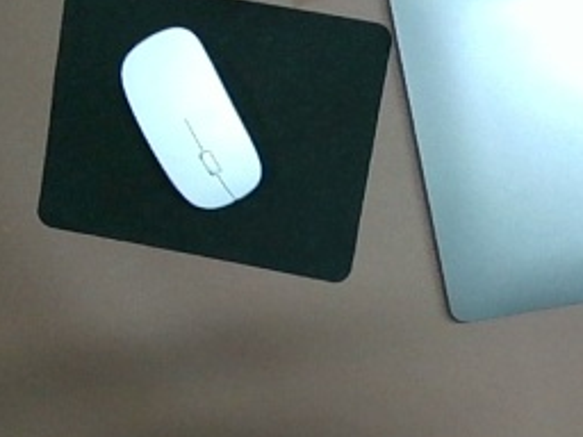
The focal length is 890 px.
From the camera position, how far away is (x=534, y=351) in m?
0.538

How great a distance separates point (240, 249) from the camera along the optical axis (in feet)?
1.866

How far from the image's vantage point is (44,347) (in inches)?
23.75

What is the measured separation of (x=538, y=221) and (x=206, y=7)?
24.2cm

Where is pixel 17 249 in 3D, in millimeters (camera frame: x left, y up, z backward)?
(177, -21, -599)

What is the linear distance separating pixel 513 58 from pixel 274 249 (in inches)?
7.43

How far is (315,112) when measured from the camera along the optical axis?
21.61 inches

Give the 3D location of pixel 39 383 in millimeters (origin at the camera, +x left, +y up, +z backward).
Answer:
(166, -111, -607)

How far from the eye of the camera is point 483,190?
530 millimetres

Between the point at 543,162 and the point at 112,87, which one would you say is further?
the point at 112,87

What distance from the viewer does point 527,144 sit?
20.53 inches

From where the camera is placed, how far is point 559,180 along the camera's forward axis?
1.707 feet

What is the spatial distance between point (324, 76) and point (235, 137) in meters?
0.066

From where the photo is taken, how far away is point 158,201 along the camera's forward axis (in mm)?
575

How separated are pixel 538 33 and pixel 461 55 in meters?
0.047

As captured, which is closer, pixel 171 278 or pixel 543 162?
pixel 543 162

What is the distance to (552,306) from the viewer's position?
1.737 ft

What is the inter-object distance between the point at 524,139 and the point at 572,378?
6.03 inches

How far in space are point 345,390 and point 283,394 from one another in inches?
1.60

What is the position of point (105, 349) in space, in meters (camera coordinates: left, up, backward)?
(0.120, -0.087, -0.595)
